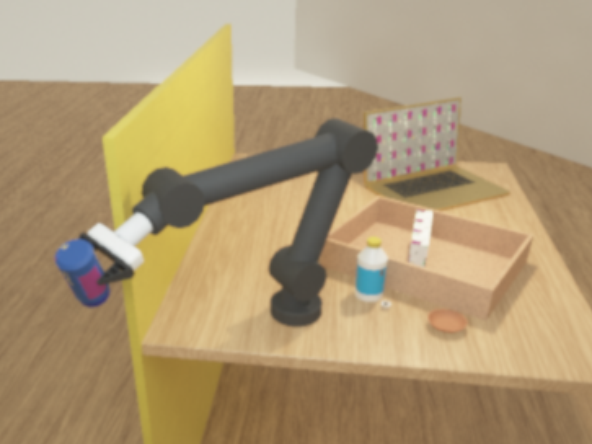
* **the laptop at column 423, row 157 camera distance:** 7 ft
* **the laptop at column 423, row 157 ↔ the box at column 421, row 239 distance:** 2 ft
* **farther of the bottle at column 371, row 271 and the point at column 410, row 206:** The point at column 410, row 206
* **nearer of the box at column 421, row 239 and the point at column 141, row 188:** The point at column 141, row 188
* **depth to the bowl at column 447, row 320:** 4 ft
